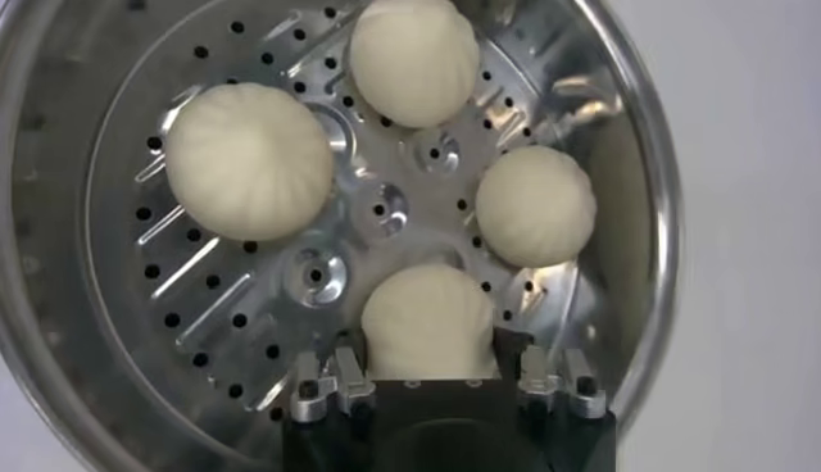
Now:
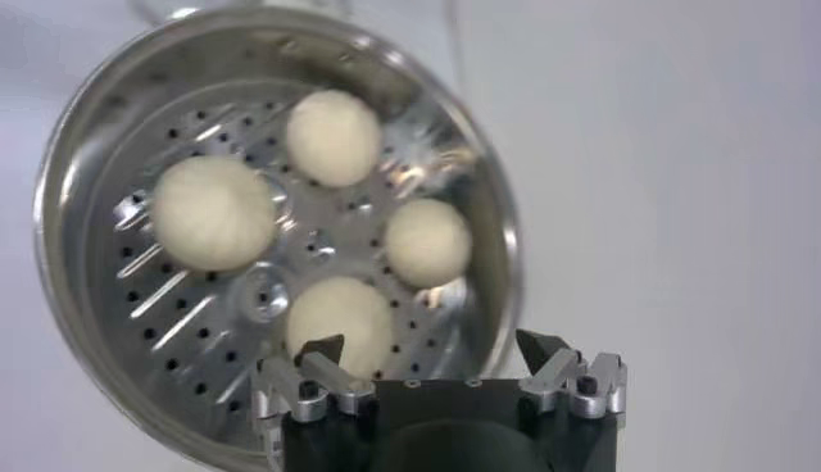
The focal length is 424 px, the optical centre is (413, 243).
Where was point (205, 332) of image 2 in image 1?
[242, 320]
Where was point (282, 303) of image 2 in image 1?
[340, 284]
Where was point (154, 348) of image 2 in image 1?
[178, 339]
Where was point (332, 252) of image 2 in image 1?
[407, 217]
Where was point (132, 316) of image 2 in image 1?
[152, 297]
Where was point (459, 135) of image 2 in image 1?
[598, 52]
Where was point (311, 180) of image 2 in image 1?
[381, 117]
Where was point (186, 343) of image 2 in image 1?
[218, 333]
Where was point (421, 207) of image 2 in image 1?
[528, 156]
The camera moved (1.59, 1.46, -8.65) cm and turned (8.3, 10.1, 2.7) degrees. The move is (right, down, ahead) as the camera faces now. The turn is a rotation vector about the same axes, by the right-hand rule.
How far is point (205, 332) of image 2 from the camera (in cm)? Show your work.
Same point in image 1: (242, 320)
Lens distortion: small
Corrected for the turn = (242, 320) rotated by (-8.3, -10.1, -2.7) degrees = (144, 408)
Shift in y = 408 - 332 = 76 px
Pixels from centre = 408 - 243 = 165 px
Depth = (focal length * move down - pixels from centre * move ahead) / shift = (424 * 1.46 - 165 * (-8.65)) / 76 = (619.04 - (-1427.25)) / 76 = 2046.29 / 76 = 26.9 cm
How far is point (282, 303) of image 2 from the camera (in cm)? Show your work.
Same point in image 1: (340, 284)
Lens distortion: small
Corrected for the turn = (340, 284) rotated by (-8.3, -10.1, -2.7) degrees = (260, 357)
Shift in y = 357 - 303 = 54 px
Pixels from centre = 357 - 243 = 114 px
Depth = (focal length * move down - pixels from centre * move ahead) / shift = (424 * 1.46 - 114 * (-8.65)) / 54 = (619.04 - (-986.1)) / 54 = 1605.14 / 54 = 29.7 cm
